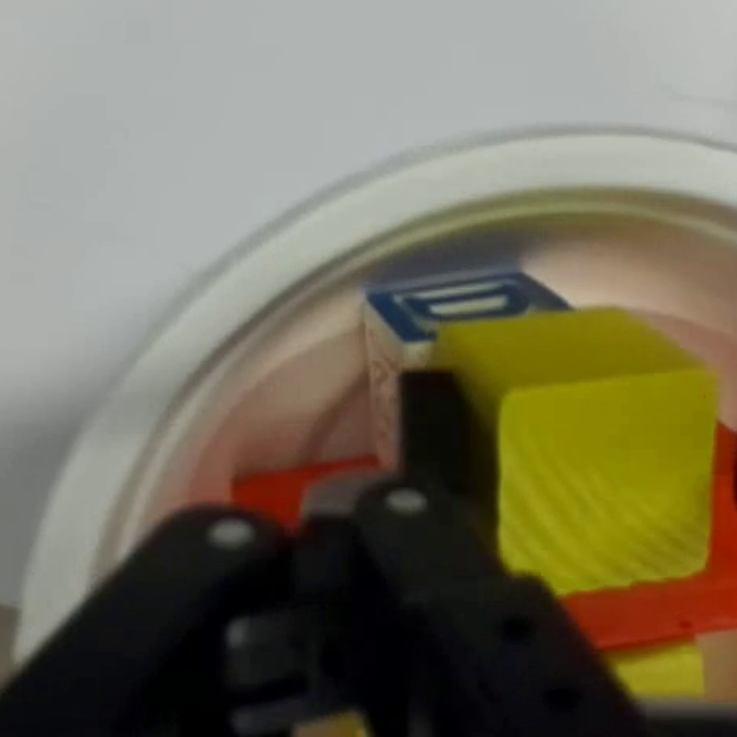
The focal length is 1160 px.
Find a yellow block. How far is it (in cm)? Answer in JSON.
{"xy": [590, 394], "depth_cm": 14.7}
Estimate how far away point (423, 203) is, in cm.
15.1
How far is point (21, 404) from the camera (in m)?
0.208
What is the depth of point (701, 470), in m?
0.153
